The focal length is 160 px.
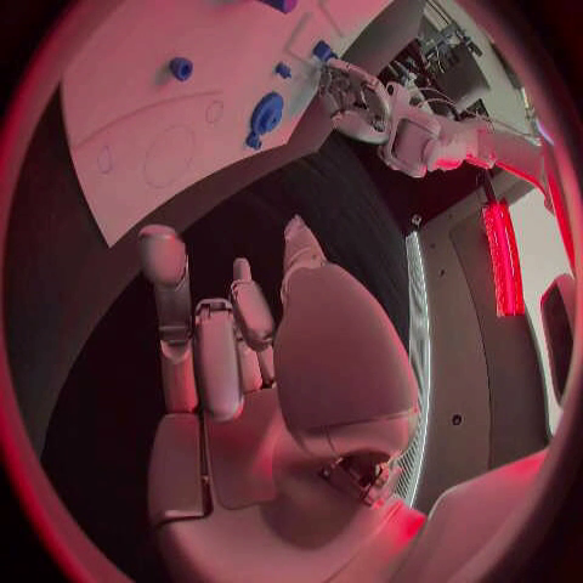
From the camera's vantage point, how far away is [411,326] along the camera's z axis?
5.661 feet

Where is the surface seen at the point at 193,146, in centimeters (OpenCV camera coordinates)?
(-10.6, -13.1, 14.0)

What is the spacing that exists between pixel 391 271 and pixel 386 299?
0.407 m

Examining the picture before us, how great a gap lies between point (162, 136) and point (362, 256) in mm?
1452

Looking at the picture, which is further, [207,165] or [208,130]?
[207,165]

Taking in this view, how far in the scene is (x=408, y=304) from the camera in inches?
73.27

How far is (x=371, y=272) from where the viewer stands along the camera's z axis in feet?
4.446

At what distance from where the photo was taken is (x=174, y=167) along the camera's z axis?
0.446ft

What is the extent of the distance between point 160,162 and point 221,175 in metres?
0.158

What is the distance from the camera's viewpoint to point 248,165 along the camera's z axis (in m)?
0.309

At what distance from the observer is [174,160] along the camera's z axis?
0.426 feet

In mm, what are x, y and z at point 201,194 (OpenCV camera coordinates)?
(-152, -134, 245)

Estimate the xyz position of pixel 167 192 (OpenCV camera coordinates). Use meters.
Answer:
(-0.146, -0.094, 0.152)

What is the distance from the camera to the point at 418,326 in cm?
164.5

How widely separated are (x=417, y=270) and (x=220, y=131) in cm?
278.0

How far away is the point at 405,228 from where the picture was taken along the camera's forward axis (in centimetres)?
242.7

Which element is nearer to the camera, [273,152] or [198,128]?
[198,128]

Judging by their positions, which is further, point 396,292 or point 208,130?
point 396,292

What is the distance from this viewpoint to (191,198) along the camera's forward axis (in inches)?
8.97

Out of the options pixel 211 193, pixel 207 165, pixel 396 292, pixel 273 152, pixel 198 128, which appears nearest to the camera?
pixel 198 128

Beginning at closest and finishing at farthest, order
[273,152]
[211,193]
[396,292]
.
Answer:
[211,193]
[273,152]
[396,292]

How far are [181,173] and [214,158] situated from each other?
54mm

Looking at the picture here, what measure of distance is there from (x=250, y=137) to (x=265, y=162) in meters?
0.162
